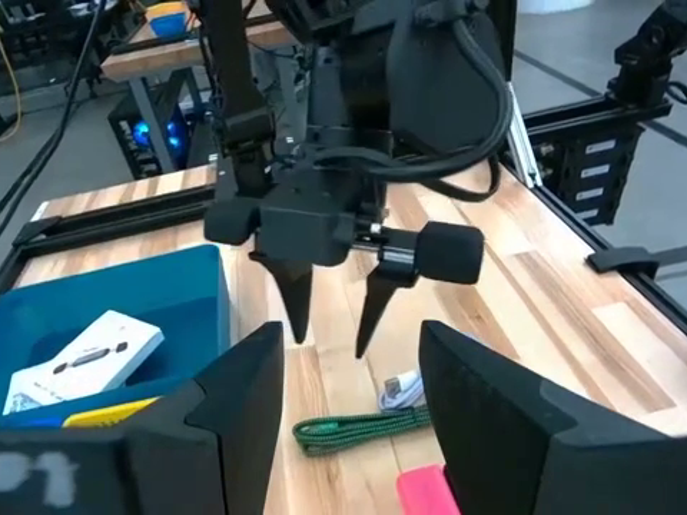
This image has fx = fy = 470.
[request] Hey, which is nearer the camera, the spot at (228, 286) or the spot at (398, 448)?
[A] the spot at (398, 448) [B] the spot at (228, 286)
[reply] A
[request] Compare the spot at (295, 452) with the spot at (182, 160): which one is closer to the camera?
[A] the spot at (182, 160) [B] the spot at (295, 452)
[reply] B
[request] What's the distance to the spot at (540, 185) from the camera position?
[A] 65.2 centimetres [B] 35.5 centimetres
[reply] A
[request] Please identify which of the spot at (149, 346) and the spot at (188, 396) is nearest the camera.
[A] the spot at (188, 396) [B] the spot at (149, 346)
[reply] A
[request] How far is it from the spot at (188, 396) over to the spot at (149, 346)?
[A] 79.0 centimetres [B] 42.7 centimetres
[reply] B
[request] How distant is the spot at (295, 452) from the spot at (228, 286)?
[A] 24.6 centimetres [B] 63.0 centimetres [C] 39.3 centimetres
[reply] A
